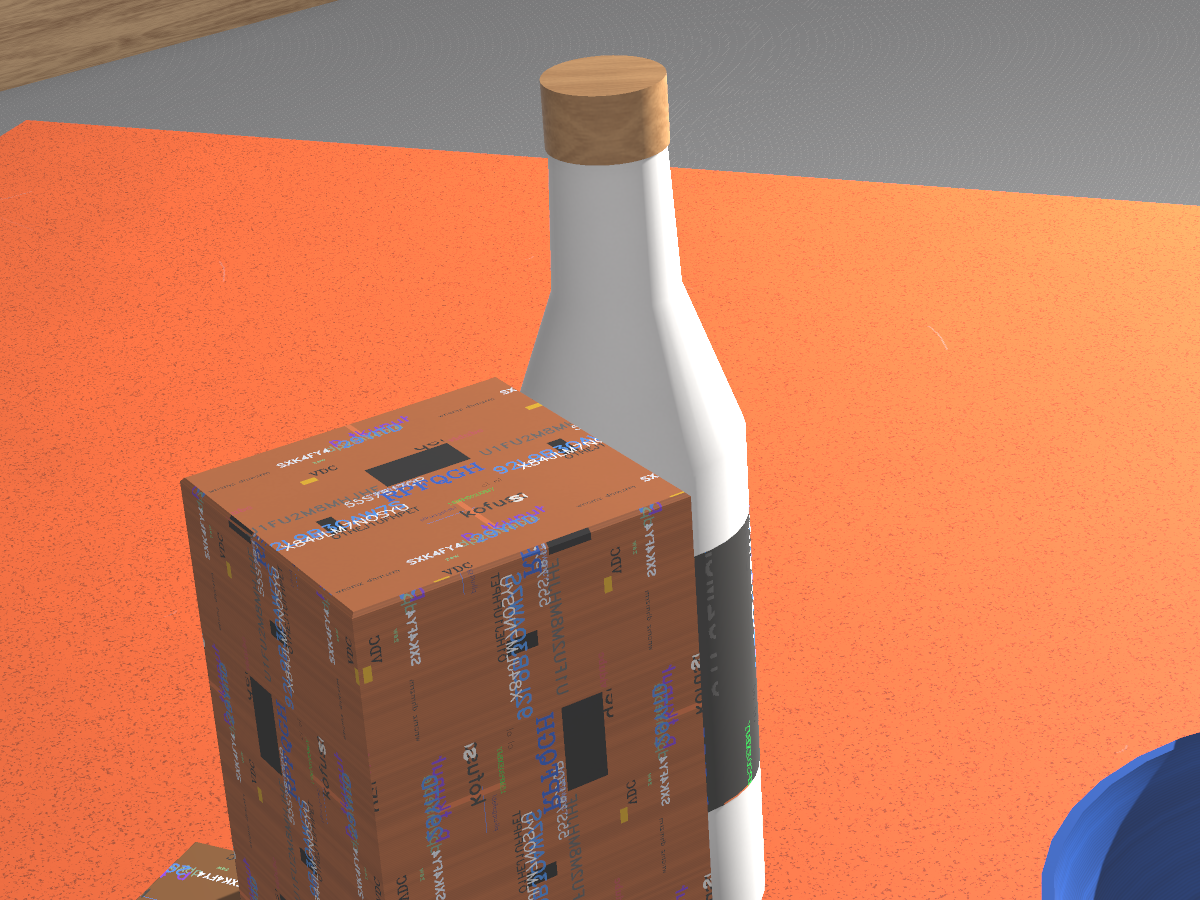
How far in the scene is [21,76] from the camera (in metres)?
3.90

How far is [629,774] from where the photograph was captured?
53.2 centimetres

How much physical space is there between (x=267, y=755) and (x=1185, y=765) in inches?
10.64

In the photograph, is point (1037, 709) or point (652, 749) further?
point (1037, 709)

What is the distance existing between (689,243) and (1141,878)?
0.53 meters

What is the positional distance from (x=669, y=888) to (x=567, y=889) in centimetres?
2.6

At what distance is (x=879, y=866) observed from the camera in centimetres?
74.9

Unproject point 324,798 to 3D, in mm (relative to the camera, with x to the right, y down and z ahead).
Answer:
(-52, 66, 519)

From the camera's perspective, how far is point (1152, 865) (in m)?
0.69

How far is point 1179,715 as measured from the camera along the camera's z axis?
2.652 feet

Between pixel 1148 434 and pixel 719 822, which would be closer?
pixel 719 822

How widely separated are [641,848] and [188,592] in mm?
403

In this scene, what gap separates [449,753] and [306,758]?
33 millimetres

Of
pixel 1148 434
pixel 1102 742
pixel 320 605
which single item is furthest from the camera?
pixel 1148 434

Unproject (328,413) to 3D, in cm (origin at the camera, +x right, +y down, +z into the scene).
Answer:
(-10.2, -1.4, 103.4)

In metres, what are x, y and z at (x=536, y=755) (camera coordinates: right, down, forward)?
(-0.012, 0.058, 0.517)

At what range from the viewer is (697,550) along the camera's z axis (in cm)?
67.3

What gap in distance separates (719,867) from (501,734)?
21.9cm

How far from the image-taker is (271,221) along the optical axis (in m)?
1.22

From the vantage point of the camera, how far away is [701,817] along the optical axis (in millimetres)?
547

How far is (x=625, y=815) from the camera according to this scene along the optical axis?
0.54 metres

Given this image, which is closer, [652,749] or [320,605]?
[320,605]

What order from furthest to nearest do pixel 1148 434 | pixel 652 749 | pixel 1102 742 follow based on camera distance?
1. pixel 1148 434
2. pixel 1102 742
3. pixel 652 749
